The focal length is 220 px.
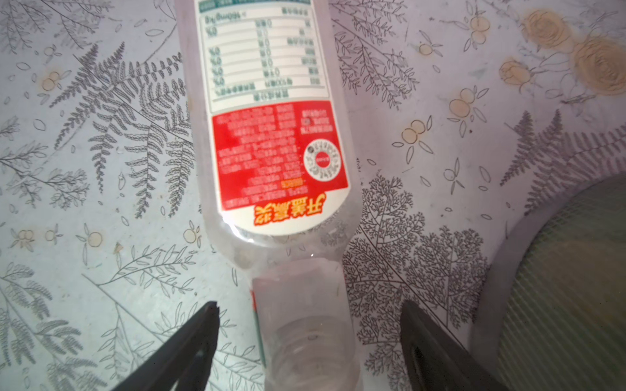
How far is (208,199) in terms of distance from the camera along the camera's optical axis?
71 millimetres

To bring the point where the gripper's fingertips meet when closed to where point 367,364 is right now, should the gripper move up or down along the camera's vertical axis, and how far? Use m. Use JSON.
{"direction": "down", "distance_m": 0.035}

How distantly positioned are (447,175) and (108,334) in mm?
208

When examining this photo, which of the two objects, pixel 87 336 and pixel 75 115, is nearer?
pixel 87 336

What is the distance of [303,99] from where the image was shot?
0.233 ft

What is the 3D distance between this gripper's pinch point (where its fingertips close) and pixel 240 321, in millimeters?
46

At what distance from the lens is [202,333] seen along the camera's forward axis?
0.266 feet

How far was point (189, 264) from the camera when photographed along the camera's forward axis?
0.124 meters

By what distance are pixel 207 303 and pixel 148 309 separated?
0.191 ft

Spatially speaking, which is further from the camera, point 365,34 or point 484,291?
point 365,34

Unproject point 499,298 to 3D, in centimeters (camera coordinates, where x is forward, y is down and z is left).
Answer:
(10.6, 4.9, -9.2)

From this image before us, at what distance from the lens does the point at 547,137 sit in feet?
0.436

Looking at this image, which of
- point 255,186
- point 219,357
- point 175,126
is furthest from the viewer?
point 175,126

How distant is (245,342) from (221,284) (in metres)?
0.031

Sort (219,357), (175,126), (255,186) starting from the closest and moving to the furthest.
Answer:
(255,186)
(219,357)
(175,126)

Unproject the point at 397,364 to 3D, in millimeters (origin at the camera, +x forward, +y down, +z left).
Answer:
(114, 85, -46)

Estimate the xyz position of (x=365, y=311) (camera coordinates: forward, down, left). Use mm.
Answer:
(118, 61, -30)

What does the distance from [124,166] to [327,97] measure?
136 mm

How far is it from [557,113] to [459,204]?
0.277 ft

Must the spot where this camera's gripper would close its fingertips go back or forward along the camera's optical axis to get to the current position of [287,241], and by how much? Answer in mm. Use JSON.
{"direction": "back", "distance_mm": 24}

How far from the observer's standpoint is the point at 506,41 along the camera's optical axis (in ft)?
0.475

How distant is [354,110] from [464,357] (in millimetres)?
120

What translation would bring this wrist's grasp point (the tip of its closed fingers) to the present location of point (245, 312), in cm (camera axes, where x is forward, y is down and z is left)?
(2.5, 1.2, 3.4)

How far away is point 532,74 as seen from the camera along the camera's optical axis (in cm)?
14.0

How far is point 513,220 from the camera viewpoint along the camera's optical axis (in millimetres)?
125

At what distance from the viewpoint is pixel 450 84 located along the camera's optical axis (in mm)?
140

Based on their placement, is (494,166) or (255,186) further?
(494,166)
